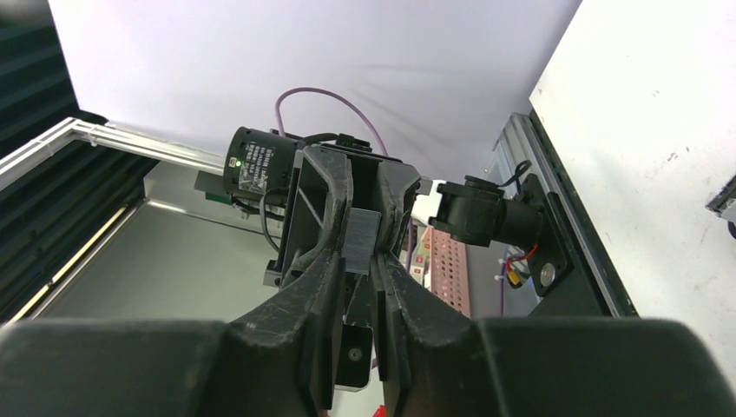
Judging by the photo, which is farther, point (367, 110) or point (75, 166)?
point (75, 166)

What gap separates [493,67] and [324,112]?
340 millimetres

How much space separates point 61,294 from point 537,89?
378.4 centimetres

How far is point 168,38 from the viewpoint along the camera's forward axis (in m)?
0.719

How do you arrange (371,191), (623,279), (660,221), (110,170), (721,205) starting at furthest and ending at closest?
(110,170)
(623,279)
(660,221)
(721,205)
(371,191)

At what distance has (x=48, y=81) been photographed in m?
2.575

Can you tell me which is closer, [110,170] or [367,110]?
[367,110]

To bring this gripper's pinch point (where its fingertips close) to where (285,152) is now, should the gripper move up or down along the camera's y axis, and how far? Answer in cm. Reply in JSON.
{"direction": "up", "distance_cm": 6.0}

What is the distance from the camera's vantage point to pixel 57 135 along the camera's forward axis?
82.4 centimetres

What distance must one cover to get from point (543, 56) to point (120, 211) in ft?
13.497

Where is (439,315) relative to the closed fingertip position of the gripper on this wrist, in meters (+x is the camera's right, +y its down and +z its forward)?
(0.019, 0.005, -0.069)

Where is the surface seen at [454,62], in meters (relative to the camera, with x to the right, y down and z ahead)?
(0.164, -0.267, 0.690)

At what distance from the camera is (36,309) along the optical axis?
113.85 inches

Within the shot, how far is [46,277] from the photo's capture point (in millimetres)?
2991

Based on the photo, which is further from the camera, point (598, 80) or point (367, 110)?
point (367, 110)

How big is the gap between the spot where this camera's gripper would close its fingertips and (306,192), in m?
0.067

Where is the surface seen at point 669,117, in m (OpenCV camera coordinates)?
(0.295, -0.087, 0.361)

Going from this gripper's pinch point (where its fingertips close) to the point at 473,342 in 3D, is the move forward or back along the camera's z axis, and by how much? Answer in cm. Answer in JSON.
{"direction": "back", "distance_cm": 11.1}

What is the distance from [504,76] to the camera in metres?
0.697

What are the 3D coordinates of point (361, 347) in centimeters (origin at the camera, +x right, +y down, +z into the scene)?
(-0.3, 9.3, 25.0)

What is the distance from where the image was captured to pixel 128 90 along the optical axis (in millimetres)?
802

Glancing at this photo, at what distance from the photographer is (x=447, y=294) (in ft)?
2.343

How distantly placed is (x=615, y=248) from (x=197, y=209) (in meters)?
4.334

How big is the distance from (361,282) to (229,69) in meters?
0.682

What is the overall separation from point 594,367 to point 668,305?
37.3cm

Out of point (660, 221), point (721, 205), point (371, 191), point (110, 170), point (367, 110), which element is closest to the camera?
point (371, 191)

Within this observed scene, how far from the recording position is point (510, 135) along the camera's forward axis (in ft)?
2.377
